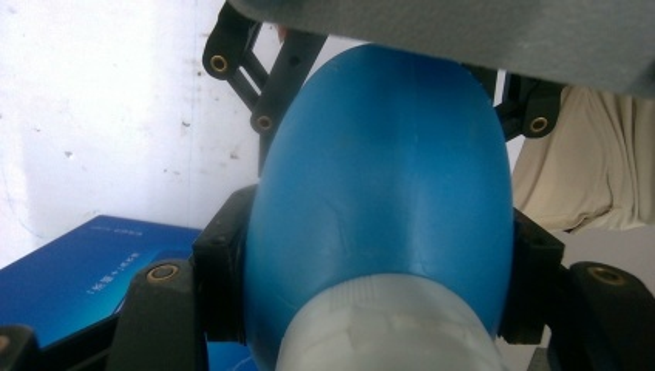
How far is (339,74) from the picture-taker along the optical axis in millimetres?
76

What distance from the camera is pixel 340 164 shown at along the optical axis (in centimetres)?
6.8

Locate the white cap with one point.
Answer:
[386,331]

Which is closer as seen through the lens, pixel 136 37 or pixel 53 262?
pixel 53 262

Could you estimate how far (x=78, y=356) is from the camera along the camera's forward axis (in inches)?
2.47

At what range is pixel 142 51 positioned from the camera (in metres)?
0.28

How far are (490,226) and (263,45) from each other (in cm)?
26.0

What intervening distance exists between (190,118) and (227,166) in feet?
0.17

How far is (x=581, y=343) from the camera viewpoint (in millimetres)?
61

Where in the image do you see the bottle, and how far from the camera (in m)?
(377,178), 0.066 m

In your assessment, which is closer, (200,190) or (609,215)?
(200,190)

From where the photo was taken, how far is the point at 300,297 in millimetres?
67

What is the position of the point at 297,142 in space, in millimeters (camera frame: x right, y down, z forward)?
(-7, -9, 73)

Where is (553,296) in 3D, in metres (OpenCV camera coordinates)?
(0.050, 0.024, 0.073)

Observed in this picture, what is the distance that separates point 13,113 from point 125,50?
0.12 meters

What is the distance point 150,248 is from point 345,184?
0.900ft

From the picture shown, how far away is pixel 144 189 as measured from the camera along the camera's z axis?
0.32 meters

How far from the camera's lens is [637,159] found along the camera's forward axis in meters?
0.37

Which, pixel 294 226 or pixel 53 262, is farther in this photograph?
pixel 53 262
